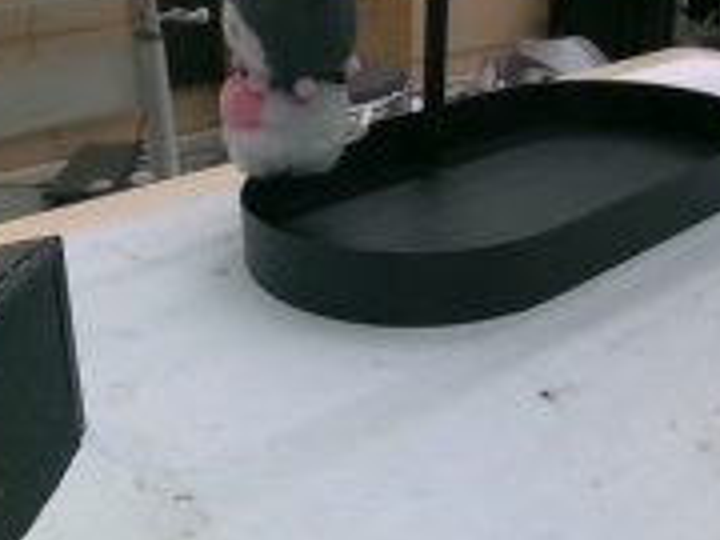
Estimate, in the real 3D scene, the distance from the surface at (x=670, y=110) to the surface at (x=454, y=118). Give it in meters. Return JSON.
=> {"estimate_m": 0.133}
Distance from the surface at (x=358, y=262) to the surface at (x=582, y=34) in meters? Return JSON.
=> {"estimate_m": 3.055}
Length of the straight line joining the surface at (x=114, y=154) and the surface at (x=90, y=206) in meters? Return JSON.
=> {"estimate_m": 2.071}
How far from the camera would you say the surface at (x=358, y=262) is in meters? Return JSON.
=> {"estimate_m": 0.310}
